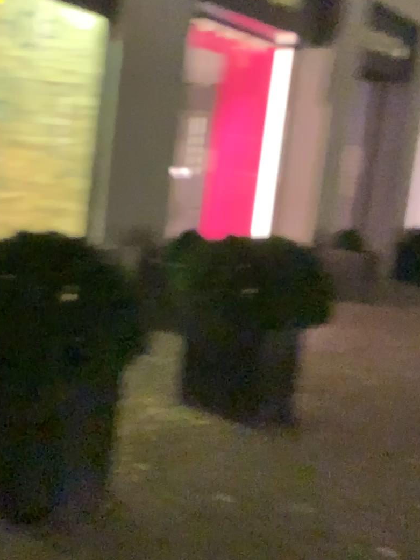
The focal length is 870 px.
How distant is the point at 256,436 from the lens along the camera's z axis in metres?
4.26

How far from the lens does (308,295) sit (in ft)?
14.5

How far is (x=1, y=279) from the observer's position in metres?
3.08

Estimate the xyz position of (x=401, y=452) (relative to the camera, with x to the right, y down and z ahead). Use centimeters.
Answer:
(94, 85, 430)

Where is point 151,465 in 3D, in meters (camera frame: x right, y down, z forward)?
(-0.25, 0.79, 3.71)

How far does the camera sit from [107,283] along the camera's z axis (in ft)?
10.3

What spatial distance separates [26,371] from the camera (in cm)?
308

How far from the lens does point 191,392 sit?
473 centimetres

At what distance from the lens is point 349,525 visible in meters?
3.40

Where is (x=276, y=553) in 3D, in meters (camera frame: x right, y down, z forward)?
(0.23, 0.97, 3.09)

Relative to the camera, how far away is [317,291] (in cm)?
445

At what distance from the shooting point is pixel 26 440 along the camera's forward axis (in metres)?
3.16
